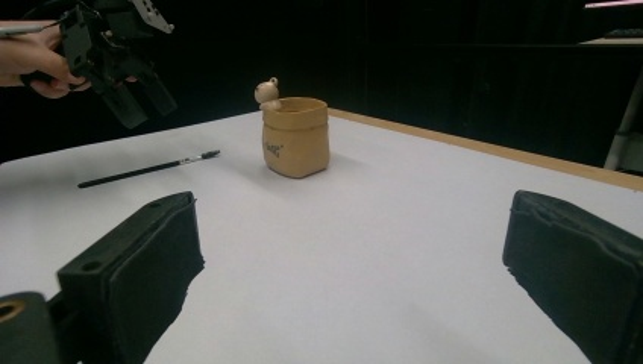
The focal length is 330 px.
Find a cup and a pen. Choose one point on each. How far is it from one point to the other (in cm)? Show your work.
Cup: pixel (296, 125), depth ≈ 35.0 cm
Pen: pixel (208, 155), depth ≈ 45.7 cm
Difference across the image ≈ 13.2 cm
Depth difference = 45.7 - 35.0 = 10.7 cm
Distance = sqrt(difference across the image^2 + depth difference^2) = sqrt(13.2^2 + 10.7^2) = 17.0 cm
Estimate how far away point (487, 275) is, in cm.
22.2
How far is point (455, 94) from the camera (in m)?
1.534
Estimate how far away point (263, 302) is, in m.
0.208
